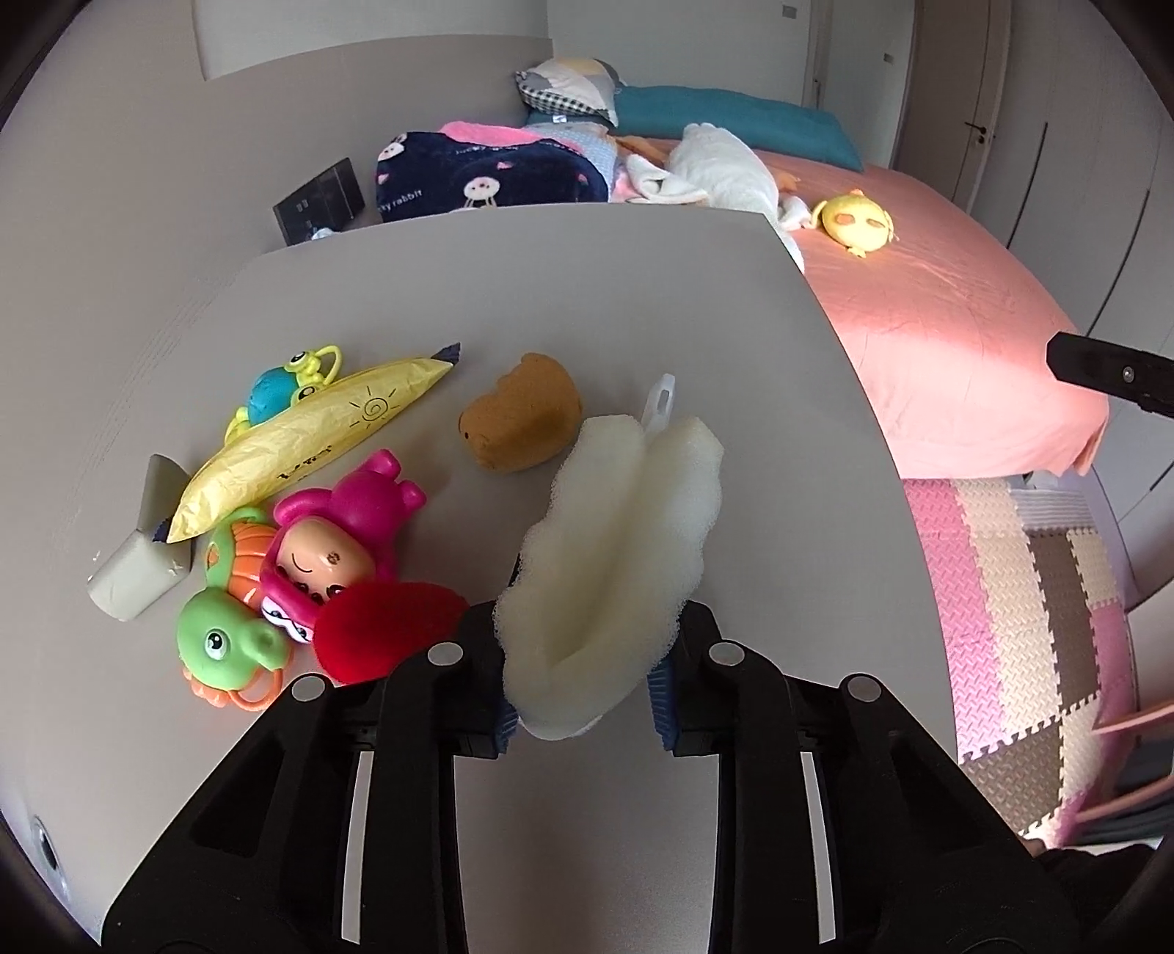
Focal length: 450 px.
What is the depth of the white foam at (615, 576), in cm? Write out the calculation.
Real size ~ 3.5 cm
Opposite edges: (525, 537), (682, 606)
Size in the image = sqrt((682 - 525)**2 + (606 - 537)**2) = 171 px
Distance = focal length * real size / size in the image = 450 * 3.5 / 171 = 9.2 cm
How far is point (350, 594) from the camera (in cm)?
10.6
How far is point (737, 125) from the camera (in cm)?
133.2
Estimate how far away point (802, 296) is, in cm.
24.2
